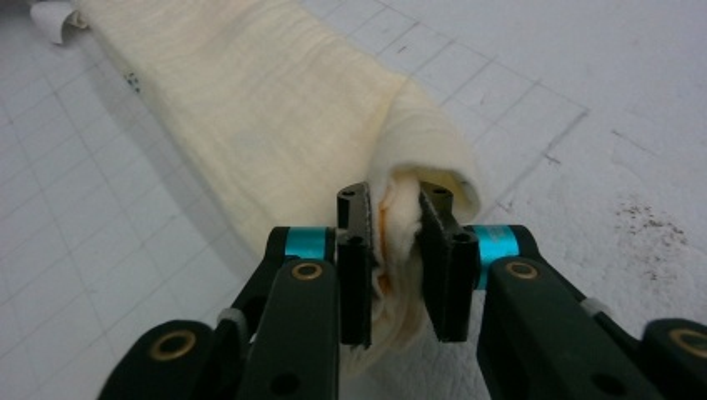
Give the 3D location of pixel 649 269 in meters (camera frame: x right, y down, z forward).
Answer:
(0.078, 0.018, 0.095)

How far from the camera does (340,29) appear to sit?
0.164 metres

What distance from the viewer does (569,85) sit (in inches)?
4.99

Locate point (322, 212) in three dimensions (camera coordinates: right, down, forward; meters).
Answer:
(-0.009, 0.004, 0.108)

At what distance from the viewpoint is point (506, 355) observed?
6.1cm

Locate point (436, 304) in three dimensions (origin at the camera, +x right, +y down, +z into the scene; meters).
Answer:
(0.018, 0.023, 0.079)

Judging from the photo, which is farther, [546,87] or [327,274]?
[546,87]

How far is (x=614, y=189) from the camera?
10.7cm

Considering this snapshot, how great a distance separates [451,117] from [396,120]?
21 millimetres

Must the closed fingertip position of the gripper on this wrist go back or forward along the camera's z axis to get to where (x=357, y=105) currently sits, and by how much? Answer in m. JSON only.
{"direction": "forward", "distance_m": 0.021}

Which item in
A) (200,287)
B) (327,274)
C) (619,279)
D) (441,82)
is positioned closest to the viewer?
(327,274)

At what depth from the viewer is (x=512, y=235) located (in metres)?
0.077

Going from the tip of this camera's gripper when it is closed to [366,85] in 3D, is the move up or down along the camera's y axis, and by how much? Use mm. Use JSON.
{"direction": "up", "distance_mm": 49}

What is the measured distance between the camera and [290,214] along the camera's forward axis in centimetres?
10.9

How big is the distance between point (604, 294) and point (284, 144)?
0.106m

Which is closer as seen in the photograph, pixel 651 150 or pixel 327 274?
pixel 327 274

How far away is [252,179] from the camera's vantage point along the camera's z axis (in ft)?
0.390

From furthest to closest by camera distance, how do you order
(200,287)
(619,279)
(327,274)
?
(200,287) > (619,279) > (327,274)

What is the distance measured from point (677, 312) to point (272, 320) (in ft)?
0.326

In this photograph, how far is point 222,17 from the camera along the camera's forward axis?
0.174m

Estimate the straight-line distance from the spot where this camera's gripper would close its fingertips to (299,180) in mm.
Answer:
29

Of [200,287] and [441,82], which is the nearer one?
[200,287]

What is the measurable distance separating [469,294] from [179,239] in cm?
10.0

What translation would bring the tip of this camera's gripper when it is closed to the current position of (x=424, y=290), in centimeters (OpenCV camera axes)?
(0.8, 1.5, -2.6)

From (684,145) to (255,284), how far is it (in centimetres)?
12.9

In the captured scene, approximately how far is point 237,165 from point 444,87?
8.1 centimetres

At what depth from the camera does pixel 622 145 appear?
11.2cm
